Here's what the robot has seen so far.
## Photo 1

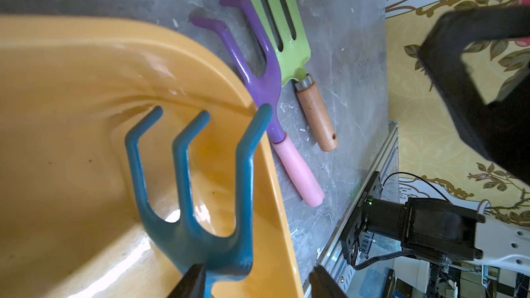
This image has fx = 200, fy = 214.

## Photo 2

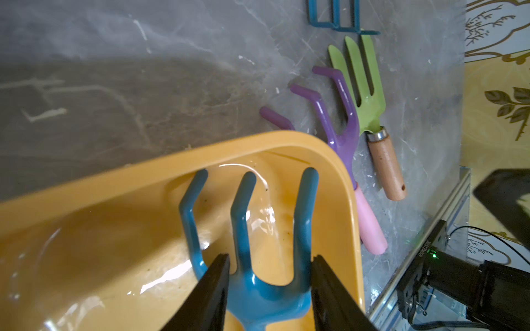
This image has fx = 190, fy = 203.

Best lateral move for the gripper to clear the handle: left.
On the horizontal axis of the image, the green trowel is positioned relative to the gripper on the right.
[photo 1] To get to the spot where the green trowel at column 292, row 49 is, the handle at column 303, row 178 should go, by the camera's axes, 1.2 cm left, 12.5 cm up and 0.8 cm back.
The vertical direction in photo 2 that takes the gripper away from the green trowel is down.
